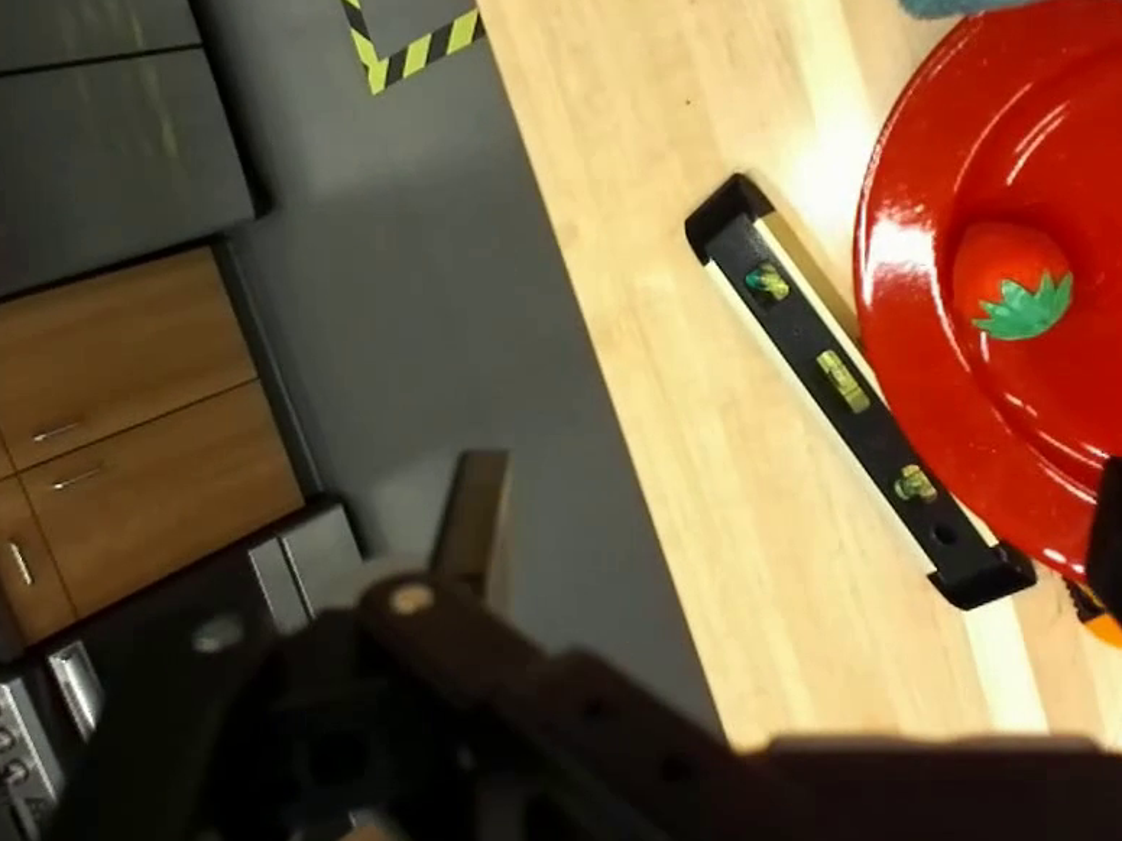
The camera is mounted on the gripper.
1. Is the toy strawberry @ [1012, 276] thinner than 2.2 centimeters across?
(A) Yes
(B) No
(B)
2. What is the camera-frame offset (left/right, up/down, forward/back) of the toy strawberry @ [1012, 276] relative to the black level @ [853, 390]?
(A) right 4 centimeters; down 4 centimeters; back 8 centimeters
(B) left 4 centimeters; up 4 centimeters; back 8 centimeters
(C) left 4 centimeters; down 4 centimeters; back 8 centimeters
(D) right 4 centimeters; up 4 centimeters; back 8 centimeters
(D)
